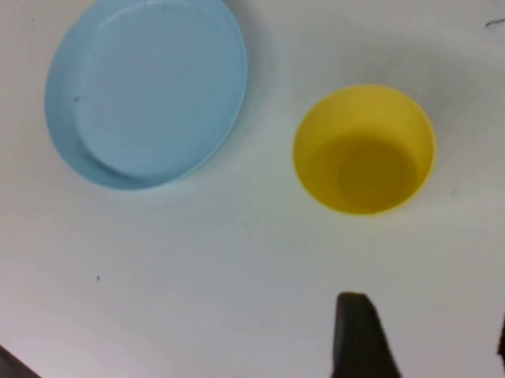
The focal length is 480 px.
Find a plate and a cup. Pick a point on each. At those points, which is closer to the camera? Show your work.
Plate: pixel (146, 91), depth ≈ 42.2 cm
Cup: pixel (363, 150), depth ≈ 35.4 cm
Depths: 35.4 < 42.2
Closer to the camera: cup
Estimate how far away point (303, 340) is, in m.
0.35
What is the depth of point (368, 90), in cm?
30.4
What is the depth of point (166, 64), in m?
0.42
